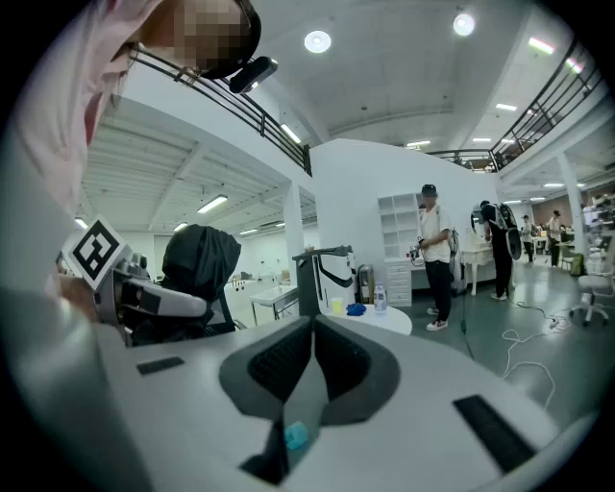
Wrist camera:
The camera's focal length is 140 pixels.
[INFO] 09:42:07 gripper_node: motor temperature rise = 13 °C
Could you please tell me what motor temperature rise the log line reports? The log line reports a motor temperature rise of 13 °C.
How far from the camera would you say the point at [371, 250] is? 2.74 metres
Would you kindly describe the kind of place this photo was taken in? It was taken in a large, bright indoor workspace with white walls and an upper level with railings.
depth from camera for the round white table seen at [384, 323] 0.62 metres
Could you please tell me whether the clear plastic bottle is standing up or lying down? The clear plastic bottle is standing upright.
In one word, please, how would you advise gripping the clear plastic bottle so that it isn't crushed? Gently
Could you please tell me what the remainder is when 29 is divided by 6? The remainder is 5.
